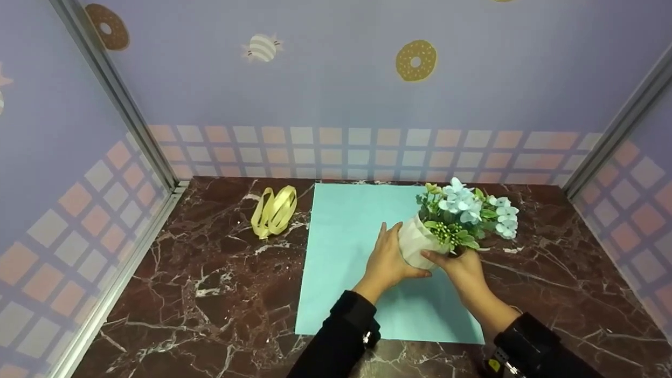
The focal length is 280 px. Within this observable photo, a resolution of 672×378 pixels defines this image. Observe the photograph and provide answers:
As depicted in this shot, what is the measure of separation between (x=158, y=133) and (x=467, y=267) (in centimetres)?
83.3

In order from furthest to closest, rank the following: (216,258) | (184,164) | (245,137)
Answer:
(184,164) → (245,137) → (216,258)

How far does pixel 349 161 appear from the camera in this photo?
821 mm

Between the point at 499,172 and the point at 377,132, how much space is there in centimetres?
38.3

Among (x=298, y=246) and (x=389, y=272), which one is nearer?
(x=389, y=272)

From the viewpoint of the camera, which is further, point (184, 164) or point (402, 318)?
point (184, 164)

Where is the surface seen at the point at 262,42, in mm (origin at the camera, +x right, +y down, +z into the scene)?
(-159, -315, 618)

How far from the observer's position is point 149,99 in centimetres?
71.0

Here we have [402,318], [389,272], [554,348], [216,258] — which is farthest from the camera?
[216,258]

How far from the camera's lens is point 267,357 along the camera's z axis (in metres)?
0.517

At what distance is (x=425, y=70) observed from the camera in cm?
63.8

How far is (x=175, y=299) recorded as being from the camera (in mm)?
599

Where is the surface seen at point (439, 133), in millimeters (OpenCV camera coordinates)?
(273, -145, 746)

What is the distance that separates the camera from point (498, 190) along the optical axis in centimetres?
82.6

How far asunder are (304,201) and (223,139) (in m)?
0.282

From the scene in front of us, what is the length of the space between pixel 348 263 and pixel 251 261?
0.753ft

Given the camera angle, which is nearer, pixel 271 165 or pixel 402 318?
pixel 402 318

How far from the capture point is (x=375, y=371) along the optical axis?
0.502 meters

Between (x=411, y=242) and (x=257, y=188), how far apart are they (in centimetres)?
50.0

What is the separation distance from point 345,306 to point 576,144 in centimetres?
74.0

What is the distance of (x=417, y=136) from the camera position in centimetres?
75.5

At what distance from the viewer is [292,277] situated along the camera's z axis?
2.079ft

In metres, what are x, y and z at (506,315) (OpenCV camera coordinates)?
(0.262, 0.193, 0.429)
